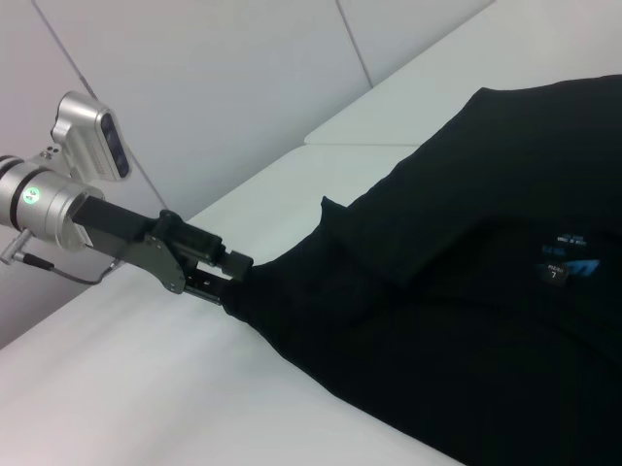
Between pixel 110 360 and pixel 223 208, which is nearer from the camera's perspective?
pixel 110 360

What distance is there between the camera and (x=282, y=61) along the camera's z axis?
0.950 m

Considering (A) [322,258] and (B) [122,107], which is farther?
(B) [122,107]

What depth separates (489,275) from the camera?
0.406 m

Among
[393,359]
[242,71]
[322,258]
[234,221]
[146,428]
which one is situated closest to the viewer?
[393,359]

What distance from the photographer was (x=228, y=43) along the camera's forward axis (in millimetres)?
906

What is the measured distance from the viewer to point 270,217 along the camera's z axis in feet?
2.317

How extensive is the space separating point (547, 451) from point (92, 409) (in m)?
0.389

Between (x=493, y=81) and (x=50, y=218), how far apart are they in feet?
1.787

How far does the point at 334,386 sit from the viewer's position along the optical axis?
380 mm

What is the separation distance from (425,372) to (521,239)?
0.135 metres

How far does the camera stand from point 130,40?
84.4cm

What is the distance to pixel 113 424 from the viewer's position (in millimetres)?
477

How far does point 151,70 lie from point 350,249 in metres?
0.507

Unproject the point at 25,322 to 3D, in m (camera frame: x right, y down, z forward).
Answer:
(-0.405, 0.123, 0.826)

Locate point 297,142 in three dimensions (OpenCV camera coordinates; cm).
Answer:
(-3.3, -15.5, 98.7)

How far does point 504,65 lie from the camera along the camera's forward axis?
0.782m

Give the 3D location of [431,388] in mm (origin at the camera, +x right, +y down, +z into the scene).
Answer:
(65, 89, 340)

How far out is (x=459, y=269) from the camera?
1.402 feet

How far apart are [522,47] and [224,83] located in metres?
0.435

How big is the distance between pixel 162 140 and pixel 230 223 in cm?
21.9

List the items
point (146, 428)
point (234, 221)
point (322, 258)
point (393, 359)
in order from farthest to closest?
point (234, 221)
point (322, 258)
point (146, 428)
point (393, 359)

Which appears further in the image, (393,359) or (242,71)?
(242,71)
